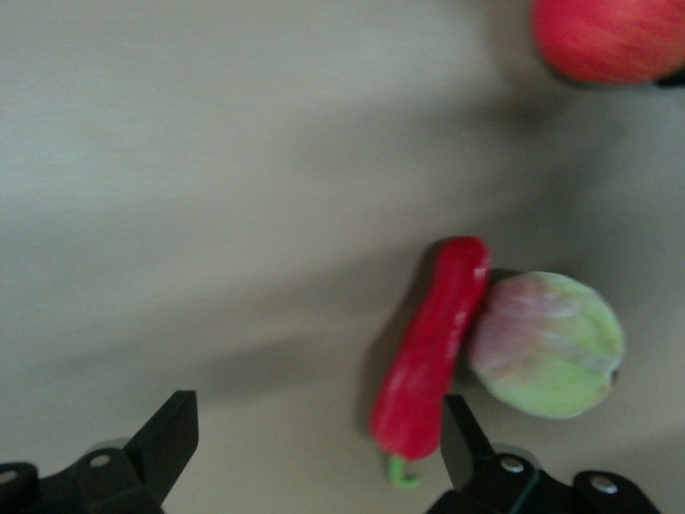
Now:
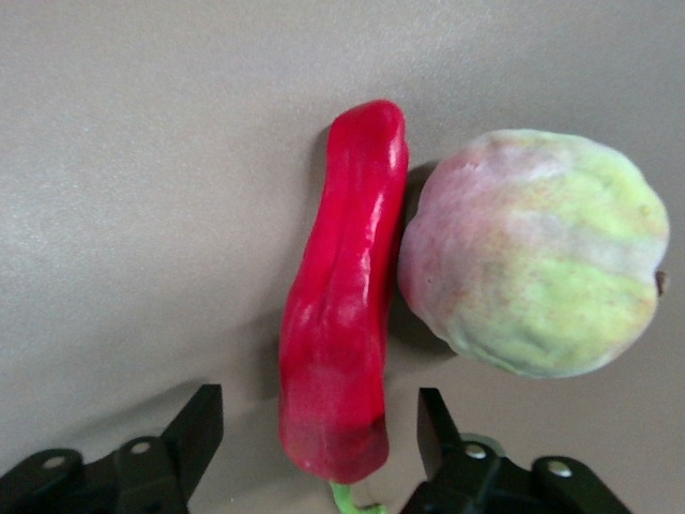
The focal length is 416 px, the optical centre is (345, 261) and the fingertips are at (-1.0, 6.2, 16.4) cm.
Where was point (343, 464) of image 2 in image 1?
[415, 447]
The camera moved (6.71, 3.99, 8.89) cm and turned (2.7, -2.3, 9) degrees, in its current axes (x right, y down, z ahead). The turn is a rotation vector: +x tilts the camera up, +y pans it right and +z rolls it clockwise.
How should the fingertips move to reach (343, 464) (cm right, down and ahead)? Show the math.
In image 1: (415, 447)
Lens distortion: small
Corrected for the turn = (415, 447) rotated by (-2.7, 2.3, -9) degrees = (465, 458)
Disparity in x = 465 - 343 = 122 px
Pixels from centre = 465 - 345 = 120 px
Depth = (focal length * move right - pixels from centre * move ahead) / disparity = (416 * 6.71 - 120 * 8.89) / 122 = (2791.36 - 1066.8) / 122 = 1724.56 / 122 = 14.1 cm
Right of the camera = (x - centre x) * depth / focal length = (343 - 345) * 14.1 / 416 = -0.1 cm
Down from the camera = (y - centre y) * depth / focal length = (464 - 261) * 14.1 / 416 = 6.9 cm
From the fingertips = (right, down, depth) - fingertips = (-0.1, 6.9, 14.1) - (-1.0, 6.2, 16.4) = (0.9, 0.7, -2.3) cm
Between the fingers? yes
